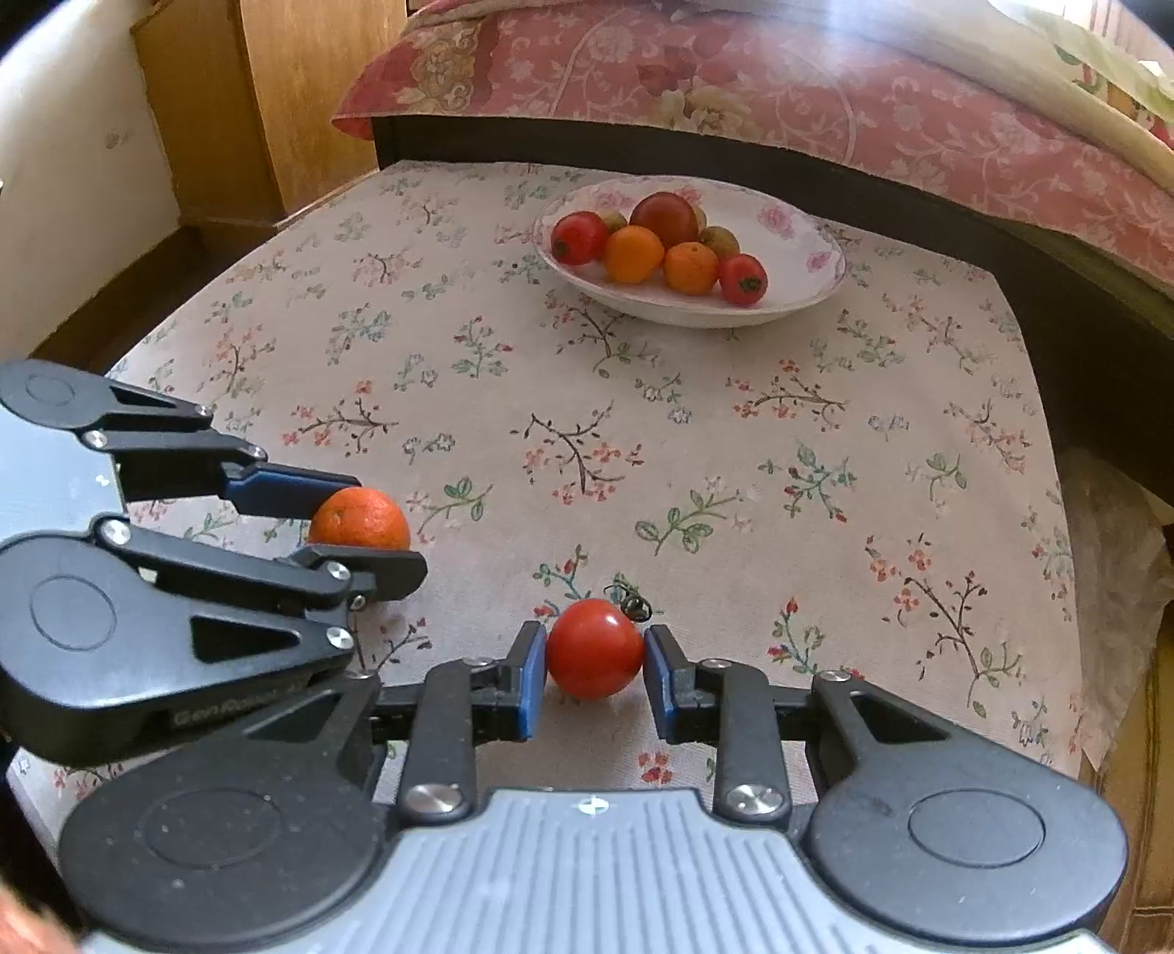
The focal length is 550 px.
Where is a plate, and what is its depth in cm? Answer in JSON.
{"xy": [805, 263], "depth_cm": 29.4}
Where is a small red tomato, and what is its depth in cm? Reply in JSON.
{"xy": [593, 647], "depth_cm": 13.3}
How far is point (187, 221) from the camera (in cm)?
82.7
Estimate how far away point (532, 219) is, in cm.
36.1
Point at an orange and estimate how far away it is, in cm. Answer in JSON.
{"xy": [356, 514], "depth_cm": 16.9}
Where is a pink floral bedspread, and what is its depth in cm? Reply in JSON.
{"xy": [850, 100], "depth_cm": 28.6}
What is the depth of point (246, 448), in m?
0.152
